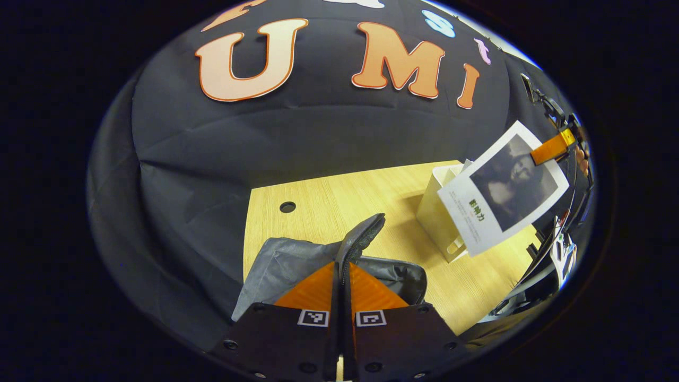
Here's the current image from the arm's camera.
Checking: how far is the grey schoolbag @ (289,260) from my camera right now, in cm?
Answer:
36.3 cm
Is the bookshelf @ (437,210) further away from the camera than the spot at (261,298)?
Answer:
yes
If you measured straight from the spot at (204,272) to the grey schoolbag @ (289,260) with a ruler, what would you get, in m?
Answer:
0.641 m
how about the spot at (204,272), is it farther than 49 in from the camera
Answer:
no
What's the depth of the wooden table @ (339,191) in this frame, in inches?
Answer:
24.8 in
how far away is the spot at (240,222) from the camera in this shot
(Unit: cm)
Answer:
66.4 cm
